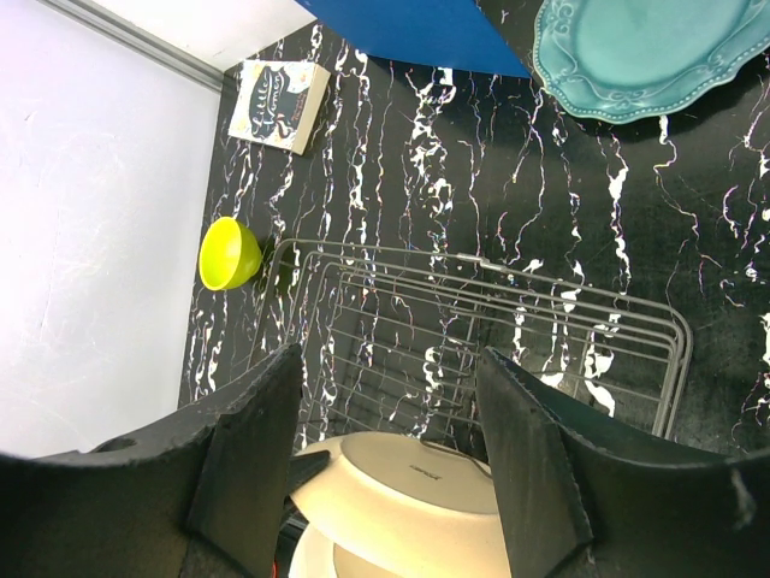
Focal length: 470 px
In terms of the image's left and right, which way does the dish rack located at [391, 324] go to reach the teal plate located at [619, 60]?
Right

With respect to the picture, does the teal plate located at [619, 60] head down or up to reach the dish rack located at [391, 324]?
Down

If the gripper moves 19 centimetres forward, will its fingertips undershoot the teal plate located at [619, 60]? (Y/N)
Y

